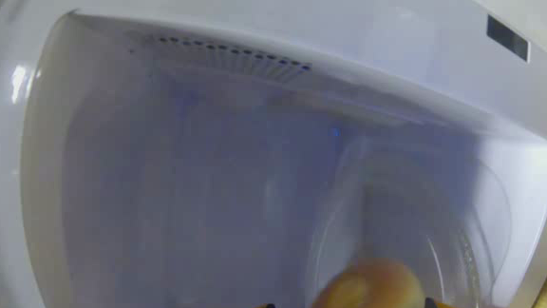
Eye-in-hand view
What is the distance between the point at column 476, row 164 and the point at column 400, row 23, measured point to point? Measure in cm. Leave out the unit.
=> 11.3
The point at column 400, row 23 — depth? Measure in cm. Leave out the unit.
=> 6.7
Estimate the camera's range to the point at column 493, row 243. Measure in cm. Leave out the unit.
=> 11.7
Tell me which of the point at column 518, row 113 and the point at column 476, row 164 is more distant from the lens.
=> point at column 476, row 164
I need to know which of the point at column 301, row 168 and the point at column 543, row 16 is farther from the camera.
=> point at column 301, row 168
